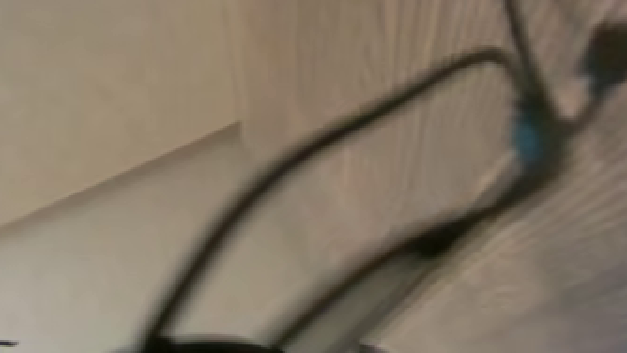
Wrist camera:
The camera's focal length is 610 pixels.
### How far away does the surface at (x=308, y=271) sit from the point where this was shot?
38.5 inches, roughly.

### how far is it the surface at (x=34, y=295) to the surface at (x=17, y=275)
Approximately 1.9 inches.

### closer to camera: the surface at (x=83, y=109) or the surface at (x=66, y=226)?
The surface at (x=83, y=109) is nearer the lens.

